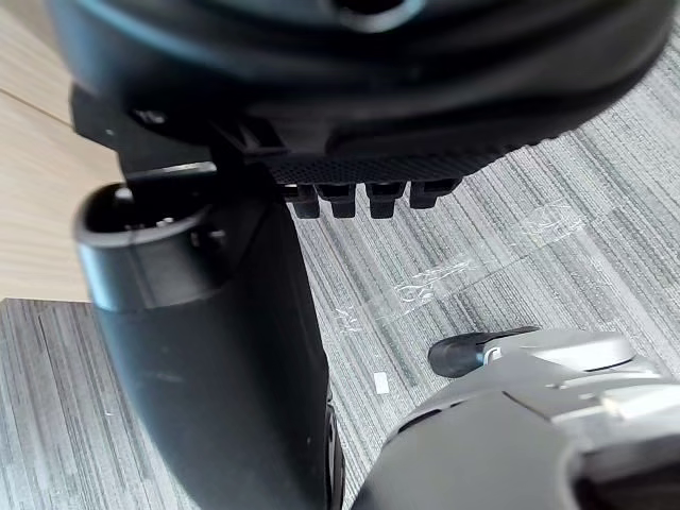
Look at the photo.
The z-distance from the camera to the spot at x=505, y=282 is 59.3 cm.
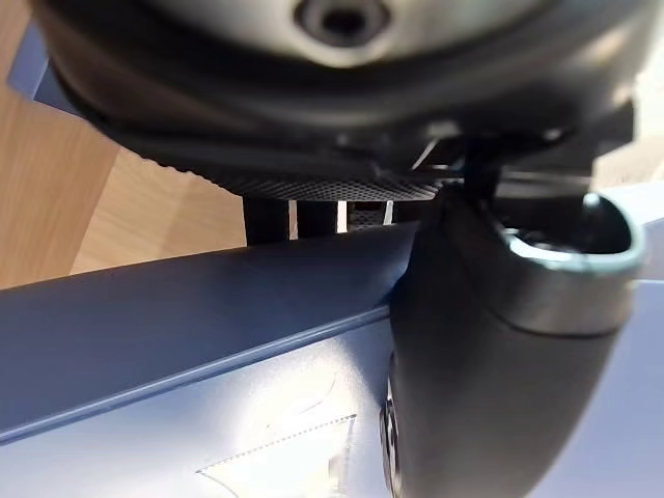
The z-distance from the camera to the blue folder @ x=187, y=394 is 6.3 cm.
